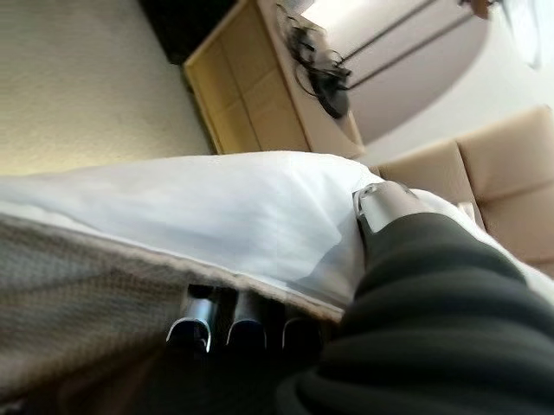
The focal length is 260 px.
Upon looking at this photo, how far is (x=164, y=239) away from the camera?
0.288 ft

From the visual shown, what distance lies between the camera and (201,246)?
8.9cm

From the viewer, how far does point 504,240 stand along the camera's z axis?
2.230ft
